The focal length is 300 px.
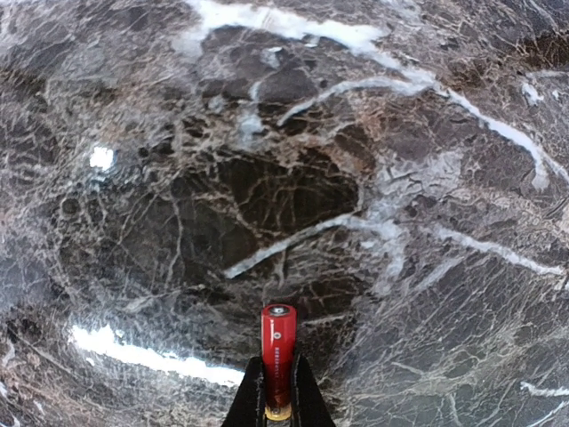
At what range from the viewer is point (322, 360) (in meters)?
0.096

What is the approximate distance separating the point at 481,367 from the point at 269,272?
10.3 cm

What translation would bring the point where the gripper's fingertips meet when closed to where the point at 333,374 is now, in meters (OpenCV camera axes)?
(0.020, 0.005, 0.004)

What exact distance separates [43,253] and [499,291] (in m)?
0.173

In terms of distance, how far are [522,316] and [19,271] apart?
0.210 metres

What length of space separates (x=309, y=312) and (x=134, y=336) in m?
0.062

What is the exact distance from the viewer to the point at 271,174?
0.283 feet

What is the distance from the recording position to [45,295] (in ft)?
0.302

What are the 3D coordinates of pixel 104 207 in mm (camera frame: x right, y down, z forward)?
(-55, -2, 87)

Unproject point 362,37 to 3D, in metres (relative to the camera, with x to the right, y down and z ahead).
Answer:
(0.026, -0.054, 0.080)

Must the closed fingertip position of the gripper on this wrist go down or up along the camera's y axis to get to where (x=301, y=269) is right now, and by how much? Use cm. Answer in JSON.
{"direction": "up", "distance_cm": 3.5}

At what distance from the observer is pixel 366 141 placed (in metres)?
0.085

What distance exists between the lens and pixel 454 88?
8.2cm

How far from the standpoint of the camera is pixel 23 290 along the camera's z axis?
0.301ft

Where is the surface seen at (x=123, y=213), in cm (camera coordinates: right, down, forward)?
(-4.8, 0.0, 8.8)

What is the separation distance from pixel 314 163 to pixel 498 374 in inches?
5.03

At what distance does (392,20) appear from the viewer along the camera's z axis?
79 millimetres

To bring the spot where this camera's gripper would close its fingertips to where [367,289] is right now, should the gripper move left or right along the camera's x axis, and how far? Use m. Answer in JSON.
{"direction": "right", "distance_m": 0.029}

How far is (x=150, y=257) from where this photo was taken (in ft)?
0.294

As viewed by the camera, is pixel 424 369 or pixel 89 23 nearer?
pixel 89 23

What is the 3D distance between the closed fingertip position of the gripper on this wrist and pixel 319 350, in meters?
0.016

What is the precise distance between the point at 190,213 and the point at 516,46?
0.134 m

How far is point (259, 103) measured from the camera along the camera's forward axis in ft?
0.272

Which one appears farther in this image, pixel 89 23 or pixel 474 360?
pixel 474 360
